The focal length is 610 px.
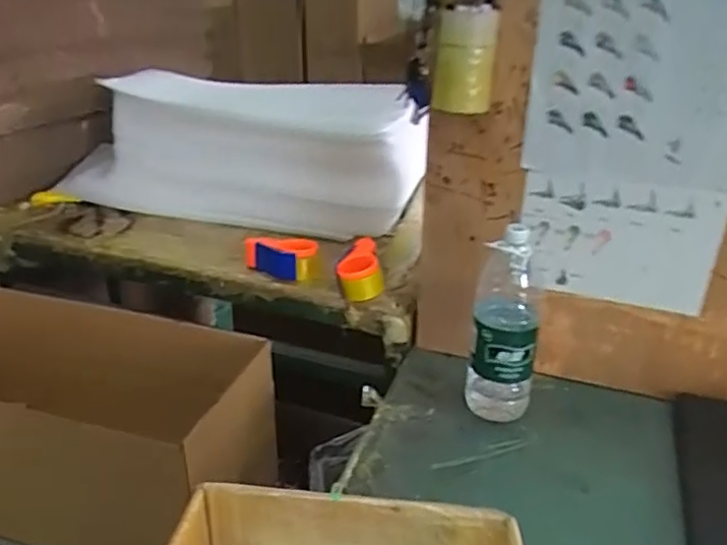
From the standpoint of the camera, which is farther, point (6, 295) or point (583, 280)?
point (6, 295)

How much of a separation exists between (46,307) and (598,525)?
1.102m

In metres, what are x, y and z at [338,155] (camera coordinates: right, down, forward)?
(-0.053, -0.245, 1.283)

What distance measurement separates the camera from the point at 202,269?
126.2 centimetres

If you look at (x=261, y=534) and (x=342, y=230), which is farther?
(x=342, y=230)

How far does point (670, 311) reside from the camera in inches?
38.23

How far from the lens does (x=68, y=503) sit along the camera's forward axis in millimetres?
1039

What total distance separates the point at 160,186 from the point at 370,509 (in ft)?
3.323

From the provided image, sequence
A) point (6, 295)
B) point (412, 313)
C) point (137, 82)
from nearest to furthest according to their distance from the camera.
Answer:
point (412, 313)
point (6, 295)
point (137, 82)

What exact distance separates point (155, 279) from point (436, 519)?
3.044 ft

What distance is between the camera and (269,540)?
0.594 metres

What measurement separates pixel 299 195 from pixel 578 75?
66.4cm

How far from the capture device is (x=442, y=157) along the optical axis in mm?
1003

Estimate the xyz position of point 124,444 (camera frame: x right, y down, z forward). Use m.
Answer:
(-0.365, 0.263, 0.939)

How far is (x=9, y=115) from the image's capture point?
4.296ft

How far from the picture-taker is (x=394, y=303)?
1165 millimetres

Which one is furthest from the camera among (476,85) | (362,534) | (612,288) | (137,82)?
(137,82)

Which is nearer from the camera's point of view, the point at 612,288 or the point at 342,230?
the point at 612,288

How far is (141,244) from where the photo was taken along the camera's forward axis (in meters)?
1.400

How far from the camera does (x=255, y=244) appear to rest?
125.5cm

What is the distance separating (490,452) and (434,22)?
2.152ft

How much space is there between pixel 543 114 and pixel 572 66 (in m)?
0.076

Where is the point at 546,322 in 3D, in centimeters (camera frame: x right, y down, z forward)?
(31.5, 8.7, 106.0)
